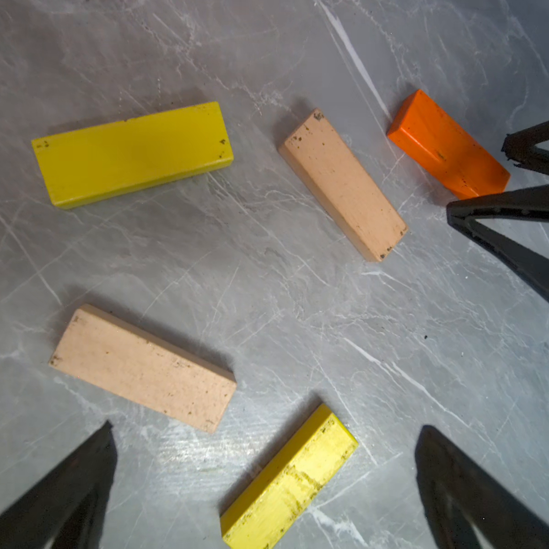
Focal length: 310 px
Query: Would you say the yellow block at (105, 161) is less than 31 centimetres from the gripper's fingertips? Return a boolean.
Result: true
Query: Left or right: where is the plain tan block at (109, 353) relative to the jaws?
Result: I'd say left.
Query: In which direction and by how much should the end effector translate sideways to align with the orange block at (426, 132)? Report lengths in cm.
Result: Just about 9.9 centimetres right.
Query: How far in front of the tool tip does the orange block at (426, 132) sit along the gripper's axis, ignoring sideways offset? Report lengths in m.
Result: I'd say 0.145 metres.
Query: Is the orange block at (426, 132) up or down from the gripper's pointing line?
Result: You'd move up.
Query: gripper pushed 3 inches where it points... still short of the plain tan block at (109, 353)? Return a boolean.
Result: false
